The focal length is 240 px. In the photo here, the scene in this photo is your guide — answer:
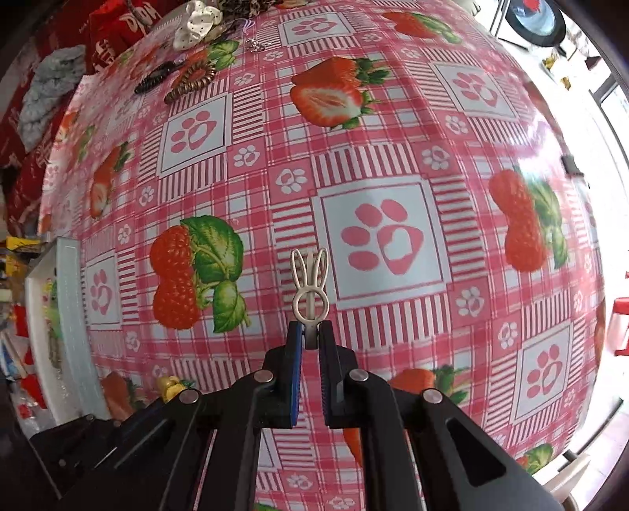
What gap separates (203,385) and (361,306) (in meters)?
0.12

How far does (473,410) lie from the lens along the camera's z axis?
0.11 metres

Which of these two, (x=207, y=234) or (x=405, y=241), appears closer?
(x=405, y=241)

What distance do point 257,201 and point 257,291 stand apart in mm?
57

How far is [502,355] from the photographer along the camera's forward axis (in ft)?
0.37

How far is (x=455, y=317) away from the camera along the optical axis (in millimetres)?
123

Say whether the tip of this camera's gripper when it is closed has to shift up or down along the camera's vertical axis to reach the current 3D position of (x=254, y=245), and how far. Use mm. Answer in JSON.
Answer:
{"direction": "up", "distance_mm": 51}

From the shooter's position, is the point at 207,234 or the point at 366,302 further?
the point at 207,234

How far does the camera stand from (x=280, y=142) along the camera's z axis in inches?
5.91

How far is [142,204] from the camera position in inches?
6.62

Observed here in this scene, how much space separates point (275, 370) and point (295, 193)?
0.10m

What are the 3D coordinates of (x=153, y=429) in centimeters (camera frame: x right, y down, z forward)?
(-4.7, 4.9, 5.0)

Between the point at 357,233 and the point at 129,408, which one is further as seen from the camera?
the point at 129,408

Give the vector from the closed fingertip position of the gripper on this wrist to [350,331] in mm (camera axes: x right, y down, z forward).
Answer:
(23, -1, 4)

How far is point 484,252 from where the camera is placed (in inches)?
4.78

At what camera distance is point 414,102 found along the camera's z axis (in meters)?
0.14

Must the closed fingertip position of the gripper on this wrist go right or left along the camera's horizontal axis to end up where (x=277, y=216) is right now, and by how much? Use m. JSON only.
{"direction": "left", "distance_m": 0.020}

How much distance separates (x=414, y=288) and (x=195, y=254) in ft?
0.46

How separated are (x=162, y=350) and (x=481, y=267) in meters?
0.23

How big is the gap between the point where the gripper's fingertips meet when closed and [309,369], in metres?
0.03

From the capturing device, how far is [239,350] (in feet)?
0.47

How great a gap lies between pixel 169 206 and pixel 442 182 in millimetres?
195

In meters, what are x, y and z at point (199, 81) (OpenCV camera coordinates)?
(-0.102, -0.177, 0.160)

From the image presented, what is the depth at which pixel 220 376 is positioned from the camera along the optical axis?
0.14 meters

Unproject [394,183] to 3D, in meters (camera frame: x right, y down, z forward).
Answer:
(0.053, -0.052, 0.135)
